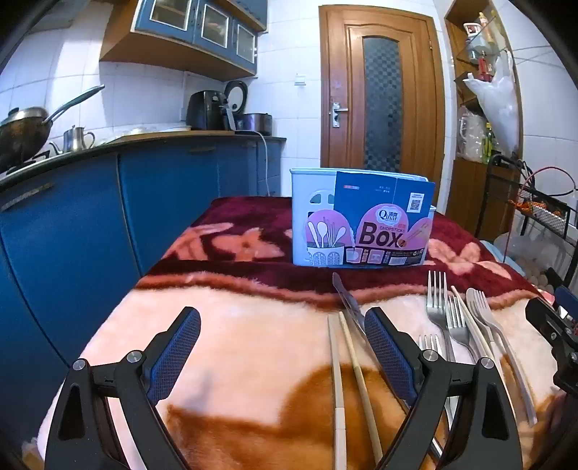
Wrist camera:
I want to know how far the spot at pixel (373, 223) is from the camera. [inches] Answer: The camera is 8.9 in from the spot at pixel (373, 223).
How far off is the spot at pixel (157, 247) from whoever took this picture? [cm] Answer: The depth is 65.4 cm.
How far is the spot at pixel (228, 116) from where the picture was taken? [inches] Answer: I'd estimate 40.5 in.
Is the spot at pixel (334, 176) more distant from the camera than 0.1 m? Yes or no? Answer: yes
